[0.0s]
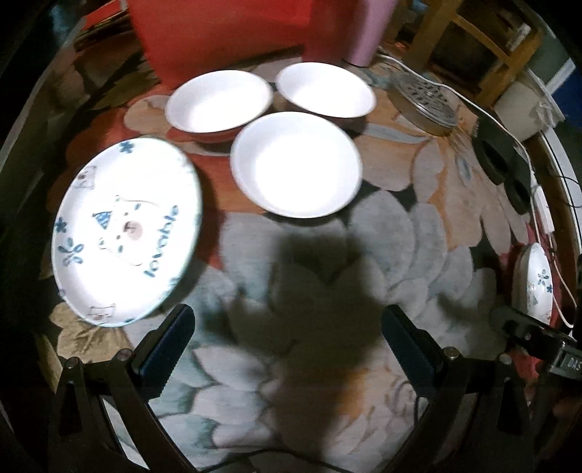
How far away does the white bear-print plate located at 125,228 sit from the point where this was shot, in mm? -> 180 mm
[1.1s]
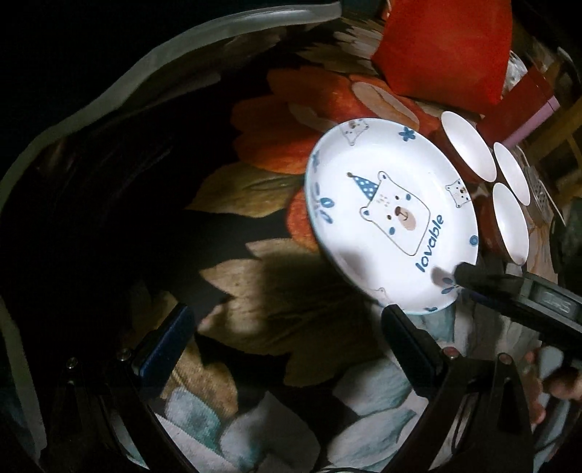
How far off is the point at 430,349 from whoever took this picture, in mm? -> 68 mm
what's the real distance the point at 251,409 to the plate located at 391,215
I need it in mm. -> 208 mm
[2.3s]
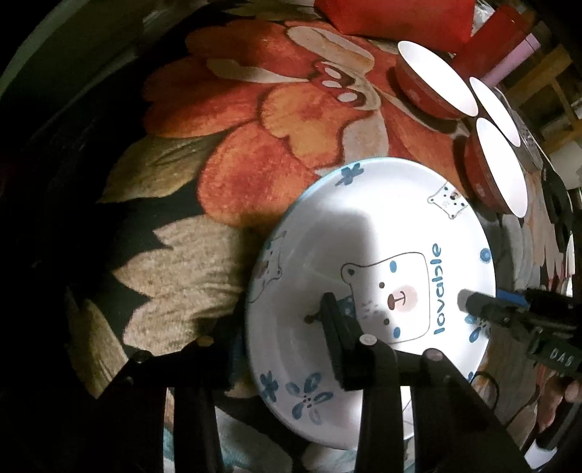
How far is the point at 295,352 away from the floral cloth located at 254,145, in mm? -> 136 mm
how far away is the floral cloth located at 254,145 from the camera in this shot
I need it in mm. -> 146 mm
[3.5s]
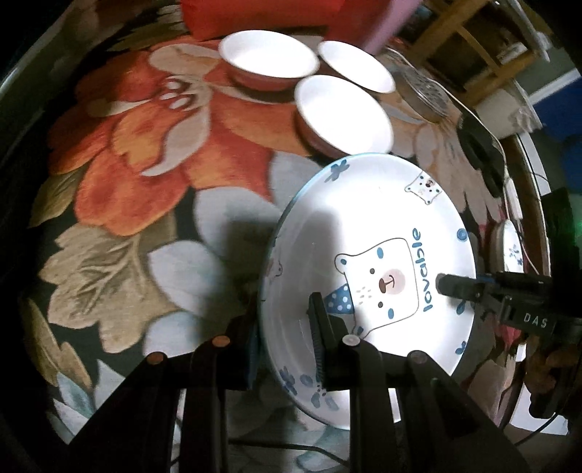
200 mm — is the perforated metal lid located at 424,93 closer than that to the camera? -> no
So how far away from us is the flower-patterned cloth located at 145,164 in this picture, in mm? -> 167 mm
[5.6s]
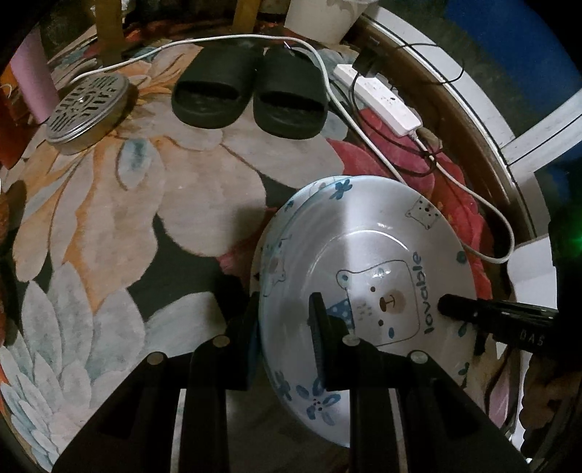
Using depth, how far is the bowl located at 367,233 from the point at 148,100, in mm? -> 316 mm
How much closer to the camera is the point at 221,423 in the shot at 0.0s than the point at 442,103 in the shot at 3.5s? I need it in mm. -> 159 mm
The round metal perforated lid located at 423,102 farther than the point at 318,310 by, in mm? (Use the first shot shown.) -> 59 mm
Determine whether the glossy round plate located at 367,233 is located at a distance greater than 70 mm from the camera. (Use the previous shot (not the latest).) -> yes
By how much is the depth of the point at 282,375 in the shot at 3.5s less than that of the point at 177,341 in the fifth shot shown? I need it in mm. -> 65 mm
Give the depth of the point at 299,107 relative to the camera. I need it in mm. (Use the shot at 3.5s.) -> 170 mm
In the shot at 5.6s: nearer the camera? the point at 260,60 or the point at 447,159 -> the point at 260,60
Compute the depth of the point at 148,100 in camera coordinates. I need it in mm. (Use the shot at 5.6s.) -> 212 mm
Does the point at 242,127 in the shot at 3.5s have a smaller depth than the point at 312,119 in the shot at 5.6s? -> yes
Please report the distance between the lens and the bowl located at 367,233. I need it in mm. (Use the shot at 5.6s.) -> 165 mm
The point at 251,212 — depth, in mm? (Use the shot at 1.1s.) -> 185 mm
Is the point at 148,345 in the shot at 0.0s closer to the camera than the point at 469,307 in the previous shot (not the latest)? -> yes
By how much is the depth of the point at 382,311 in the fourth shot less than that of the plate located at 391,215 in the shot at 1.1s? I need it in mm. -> 46 mm
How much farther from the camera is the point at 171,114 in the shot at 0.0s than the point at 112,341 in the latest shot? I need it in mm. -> 39 mm
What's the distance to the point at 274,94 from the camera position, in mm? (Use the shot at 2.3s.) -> 157 mm
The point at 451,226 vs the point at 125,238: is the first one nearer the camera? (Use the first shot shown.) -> no
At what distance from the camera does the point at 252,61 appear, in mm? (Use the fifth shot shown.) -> 214 mm
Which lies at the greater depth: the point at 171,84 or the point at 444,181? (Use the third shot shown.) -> the point at 171,84
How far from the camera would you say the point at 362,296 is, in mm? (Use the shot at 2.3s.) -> 133 mm
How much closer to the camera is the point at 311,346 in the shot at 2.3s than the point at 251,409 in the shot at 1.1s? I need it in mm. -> 25 mm
